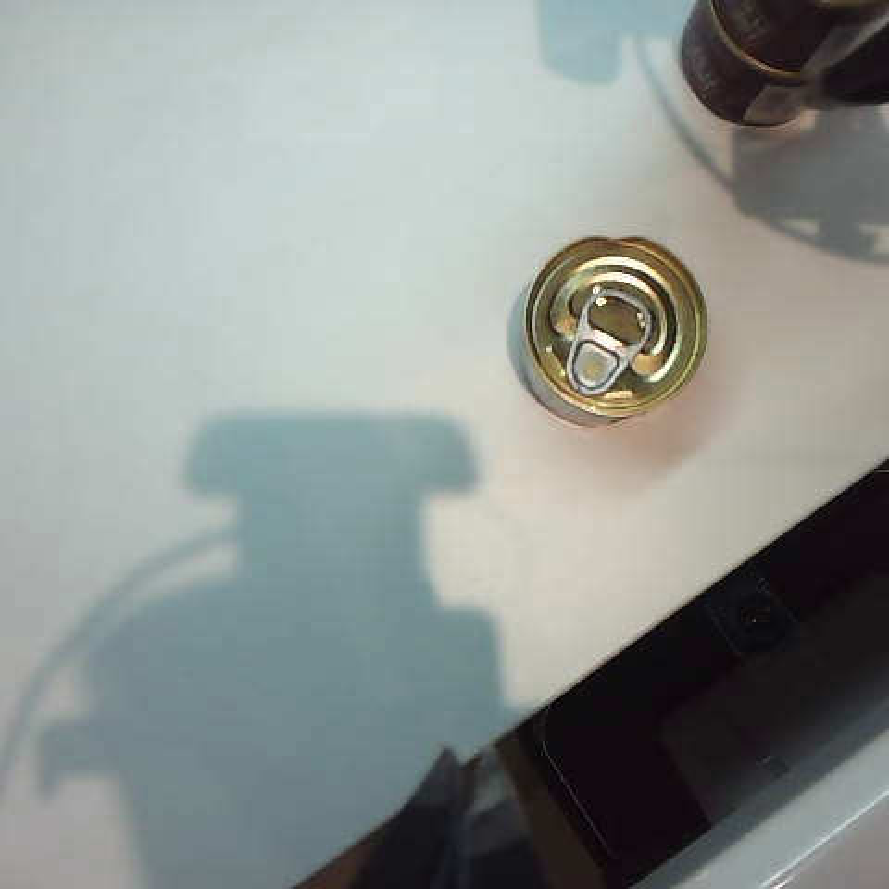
Which way to the can at (613,319) from the tool tip, left or right? Use a full sentence.
Answer:
In the photo, the can at (613,319) is found to the right of the gripper.
How much does the wrist need to advance for the fingertips to be even with the can at (613,319)? Measure in cm. Use a full sentence.
Answer:
Only counting the approach direction, the can at (613,319) is forward of the fingertip plane by 17.0 cm.
